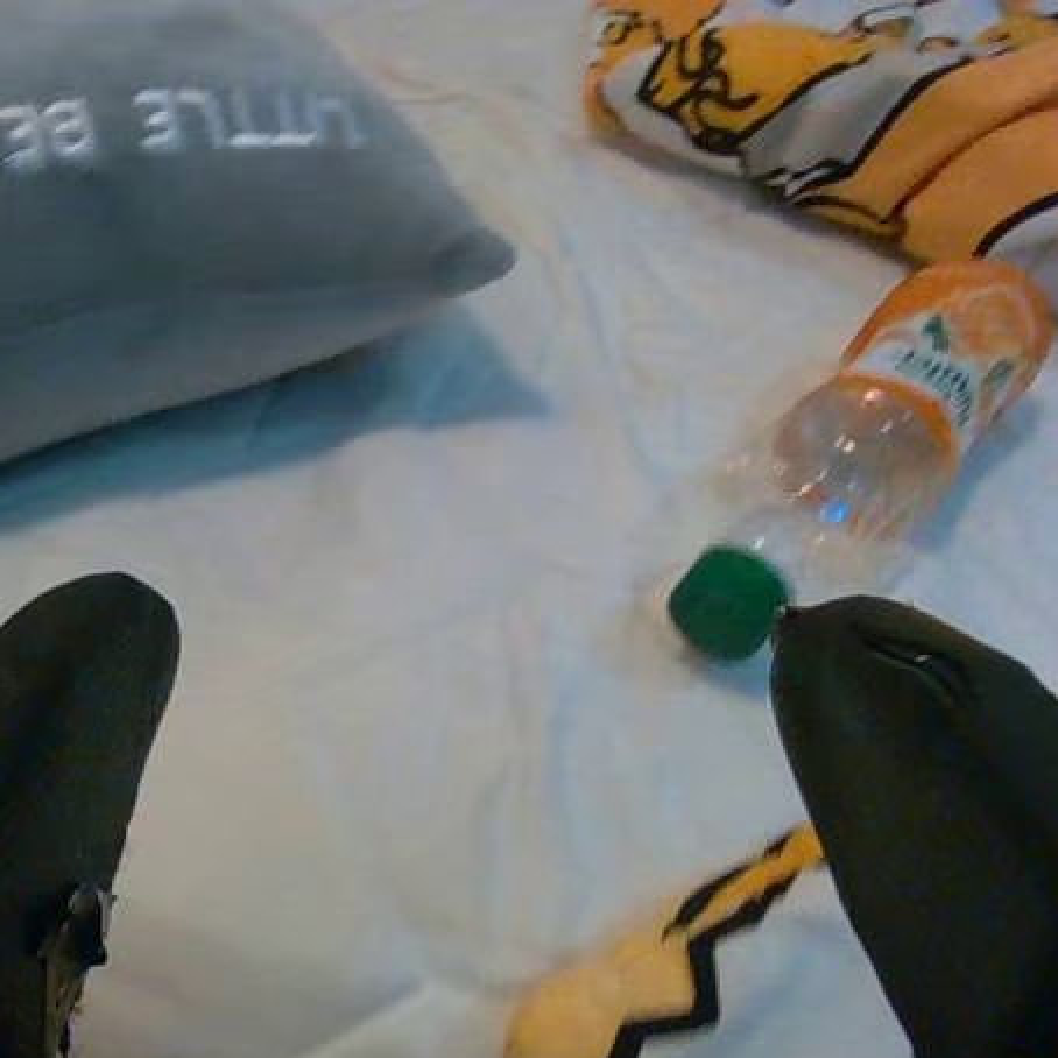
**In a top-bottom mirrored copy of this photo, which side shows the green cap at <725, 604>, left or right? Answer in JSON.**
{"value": "right"}

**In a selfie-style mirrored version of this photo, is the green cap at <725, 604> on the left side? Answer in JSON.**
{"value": "yes"}

